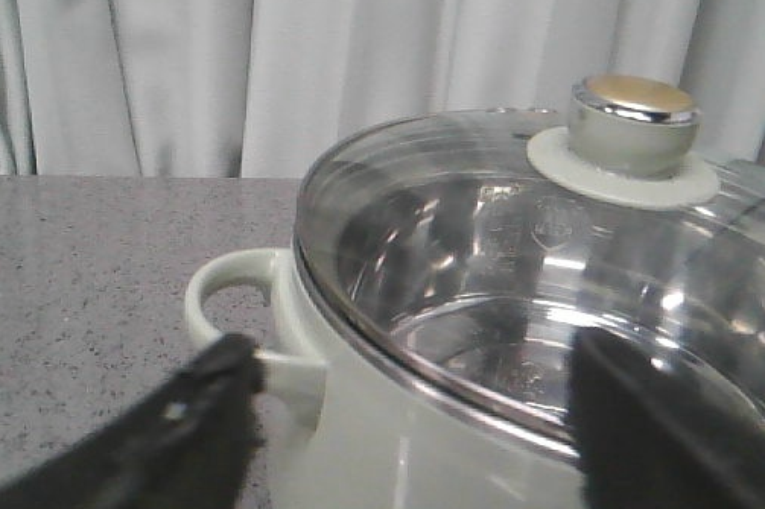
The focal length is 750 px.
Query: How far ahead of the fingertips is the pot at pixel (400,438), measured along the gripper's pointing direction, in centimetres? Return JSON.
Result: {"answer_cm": 8.0}
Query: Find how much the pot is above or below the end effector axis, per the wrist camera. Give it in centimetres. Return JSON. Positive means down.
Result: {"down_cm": 6.6}
